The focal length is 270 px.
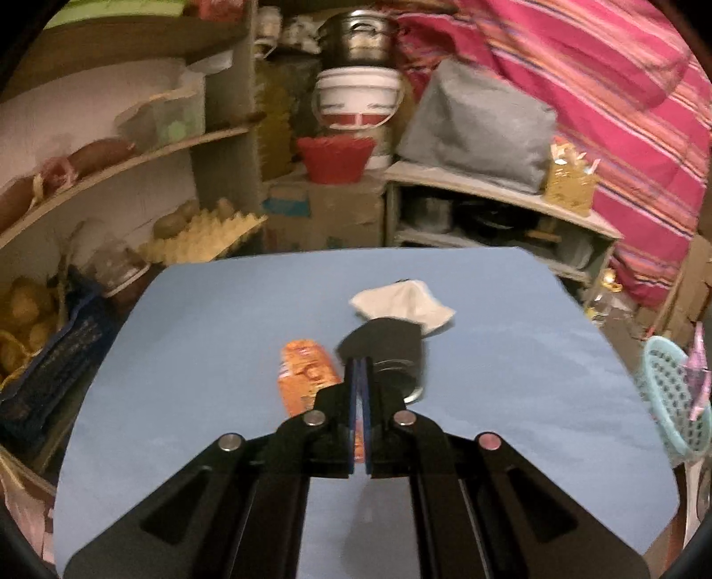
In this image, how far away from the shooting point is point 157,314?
32.5 cm

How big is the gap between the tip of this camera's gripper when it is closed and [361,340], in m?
0.123

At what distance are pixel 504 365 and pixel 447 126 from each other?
2.421 feet

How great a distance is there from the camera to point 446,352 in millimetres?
285

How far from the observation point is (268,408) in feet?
0.751

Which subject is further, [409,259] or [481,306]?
[409,259]

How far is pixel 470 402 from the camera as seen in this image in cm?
23.4

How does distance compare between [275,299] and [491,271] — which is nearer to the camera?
[275,299]

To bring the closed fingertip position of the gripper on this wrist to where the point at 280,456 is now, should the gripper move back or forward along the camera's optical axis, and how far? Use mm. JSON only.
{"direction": "back", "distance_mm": 72}

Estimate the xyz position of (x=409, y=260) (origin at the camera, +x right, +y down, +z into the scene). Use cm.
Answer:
(8.6, -5.2, 43.3)

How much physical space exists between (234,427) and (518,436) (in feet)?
0.862

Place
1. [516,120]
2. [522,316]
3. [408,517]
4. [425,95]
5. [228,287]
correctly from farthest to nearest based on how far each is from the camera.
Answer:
[425,95], [516,120], [228,287], [522,316], [408,517]

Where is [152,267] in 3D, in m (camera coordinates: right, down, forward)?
(-0.521, -0.065, 0.560)

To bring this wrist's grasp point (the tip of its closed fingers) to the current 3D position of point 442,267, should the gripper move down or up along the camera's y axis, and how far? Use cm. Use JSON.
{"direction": "up", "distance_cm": 7.4}

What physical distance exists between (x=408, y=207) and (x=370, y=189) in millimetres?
216

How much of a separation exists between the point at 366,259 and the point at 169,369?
322 mm

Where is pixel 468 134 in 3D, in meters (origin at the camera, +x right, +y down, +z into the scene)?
(0.328, -0.461, 0.656)

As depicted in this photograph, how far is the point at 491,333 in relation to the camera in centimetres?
30.7

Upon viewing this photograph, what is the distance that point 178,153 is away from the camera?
0.628 meters

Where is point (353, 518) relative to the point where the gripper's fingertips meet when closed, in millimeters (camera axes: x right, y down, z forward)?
(-2, 133, 22)

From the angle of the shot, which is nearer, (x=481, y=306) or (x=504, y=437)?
(x=504, y=437)

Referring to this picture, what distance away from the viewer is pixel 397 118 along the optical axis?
32.73 inches

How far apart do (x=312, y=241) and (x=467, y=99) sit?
0.621 meters

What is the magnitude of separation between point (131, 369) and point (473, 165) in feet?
3.025

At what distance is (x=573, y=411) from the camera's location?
0.671 feet

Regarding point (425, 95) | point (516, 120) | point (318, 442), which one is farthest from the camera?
point (425, 95)

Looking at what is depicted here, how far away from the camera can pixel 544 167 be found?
0.607m
